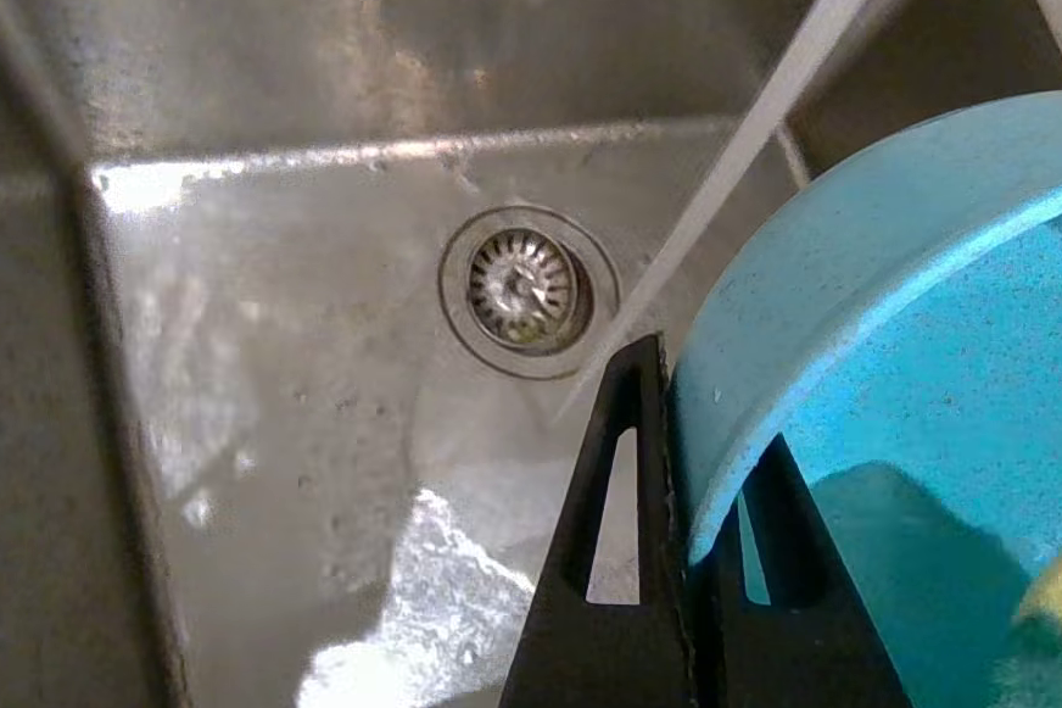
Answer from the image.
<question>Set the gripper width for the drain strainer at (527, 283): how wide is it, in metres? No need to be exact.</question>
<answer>Looks like 0.10 metres.</answer>
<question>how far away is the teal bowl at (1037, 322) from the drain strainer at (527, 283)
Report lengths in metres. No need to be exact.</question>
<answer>About 0.37 metres apart.</answer>
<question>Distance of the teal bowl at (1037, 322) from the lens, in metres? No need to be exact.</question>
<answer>Looks like 0.15 metres.</answer>
